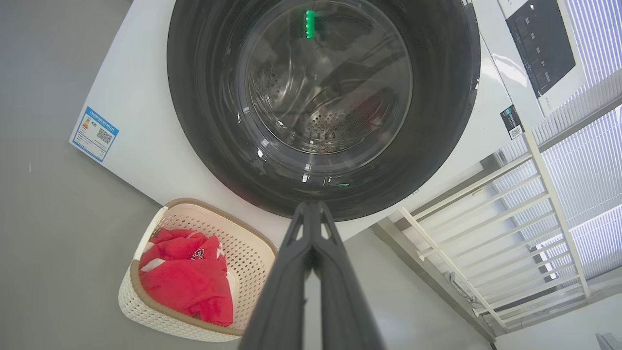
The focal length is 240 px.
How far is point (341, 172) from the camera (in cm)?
46.9
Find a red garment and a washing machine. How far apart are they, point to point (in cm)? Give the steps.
Red garment: pixel (186, 283), depth ≈ 36.9 cm
Washing machine: pixel (268, 105), depth ≈ 46.1 cm
Difference across the image ≈ 32.6 cm
Depth difference = 46.1 - 36.9 = 9.2 cm
Total distance = √(difference across the image² + depth difference²) = √(32.6² + 9.2²) = 33.9 cm
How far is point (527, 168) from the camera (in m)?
1.398
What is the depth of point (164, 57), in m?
0.378
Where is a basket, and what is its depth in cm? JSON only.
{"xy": [186, 213], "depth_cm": 49.5}
